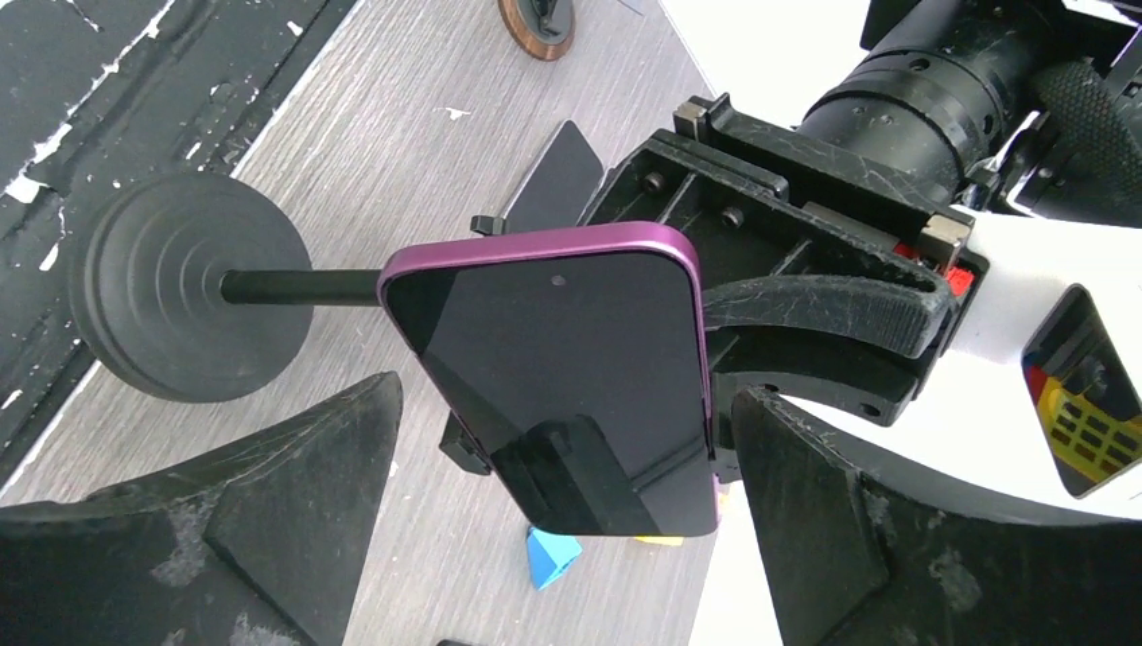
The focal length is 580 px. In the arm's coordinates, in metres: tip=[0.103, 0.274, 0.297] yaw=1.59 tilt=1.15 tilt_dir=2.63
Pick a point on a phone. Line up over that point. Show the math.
Phone: pixel (548, 316)
Spot straight below the gripper: (562, 390)
Offset right in the picture ≈ -0.018 m
Offset up in the picture ≈ 0.018 m
Picture right, in the arm's axes = (cos(yaw), sin(yaw)) = (cos(1.59), sin(1.59)) = (-0.019, 1.000)
Picture up, in the arm's axes = (-sin(yaw), cos(yaw)) = (-1.000, -0.019)
Move = offset right * picture right + offset up * picture up = -0.018 * (-0.019, 1.000) + 0.018 * (-1.000, -0.019) = (-0.018, -0.018) m
New position = tip + move = (0.103, 0.274) + (-0.018, -0.018) = (0.085, 0.256) m
Distance to move = sqrt((-0.018)^2 + (-0.018)^2) = 0.025 m
Lined up already (within 0.02 m)? 0.025 >= 0.02, so no
